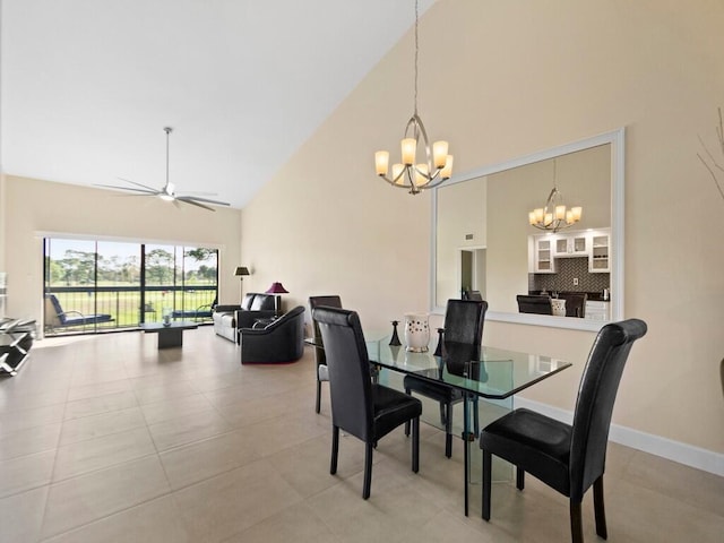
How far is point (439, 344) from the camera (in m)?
2.691
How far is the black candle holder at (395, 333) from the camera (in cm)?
280.5
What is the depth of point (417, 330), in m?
2.584
